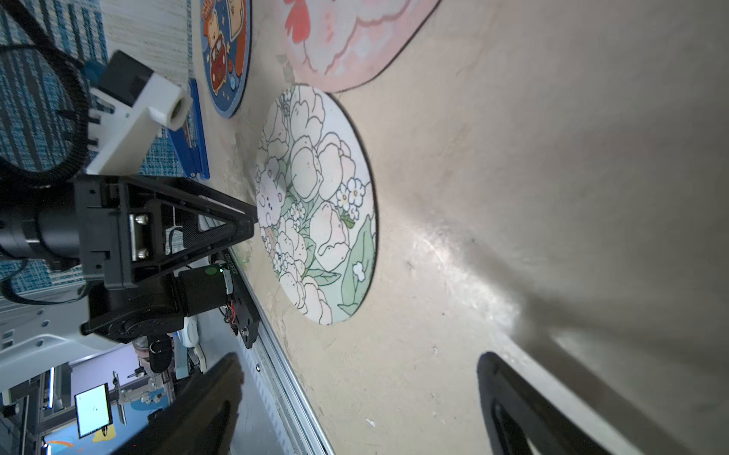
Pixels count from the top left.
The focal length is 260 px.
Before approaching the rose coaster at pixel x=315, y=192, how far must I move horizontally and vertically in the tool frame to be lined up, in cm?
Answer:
Move 3.6 centimeters to the left and 2.1 centimeters up.
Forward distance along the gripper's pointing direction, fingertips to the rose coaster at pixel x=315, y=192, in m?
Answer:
Around 0.127 meters to go.
